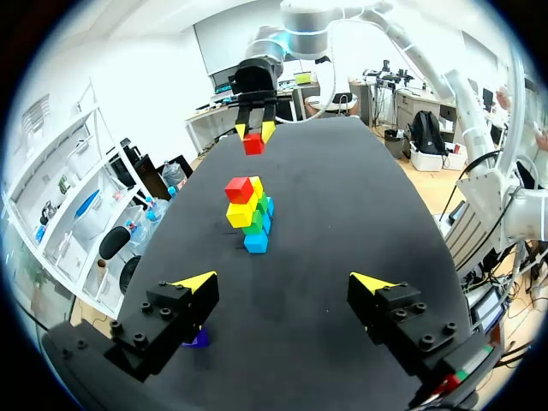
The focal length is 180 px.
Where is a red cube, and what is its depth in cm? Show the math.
Location: (238, 190)
Endpoints: (239, 177), (239, 203)
Size in the image = 203 - 177 = 26 px
Real size ~ 3.9 cm
Distance from the camera = focal length * real size / size in the image = 180 * 3.9 / 26 = 27.0 cm
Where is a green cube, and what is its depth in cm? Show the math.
Location: (255, 229)
Endpoints: (249, 234), (261, 216)
Size in the image = sqrt((261 - 249)**2 + (234 - 216)**2) = 22 px
Real size ~ 3.6 cm
Distance from the camera = focal length * real size / size in the image = 180 * 3.6 / 22 = 29.5 cm
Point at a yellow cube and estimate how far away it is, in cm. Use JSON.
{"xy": [258, 192], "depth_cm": 31.5}
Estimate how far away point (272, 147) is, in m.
0.61
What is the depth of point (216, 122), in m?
3.10
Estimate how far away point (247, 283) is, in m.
0.27
